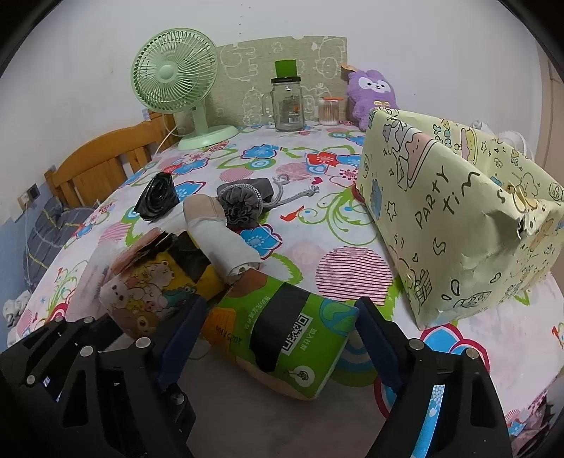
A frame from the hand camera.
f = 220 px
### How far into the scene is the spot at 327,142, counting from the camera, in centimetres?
roughly 38.9 cm

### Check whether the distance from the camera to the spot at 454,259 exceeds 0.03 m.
yes

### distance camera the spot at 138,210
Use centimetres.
roughly 19.3 cm

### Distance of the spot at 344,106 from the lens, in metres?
roughly 0.537 m

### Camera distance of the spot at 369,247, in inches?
roughly 6.7 in

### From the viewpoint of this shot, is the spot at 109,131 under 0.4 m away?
no

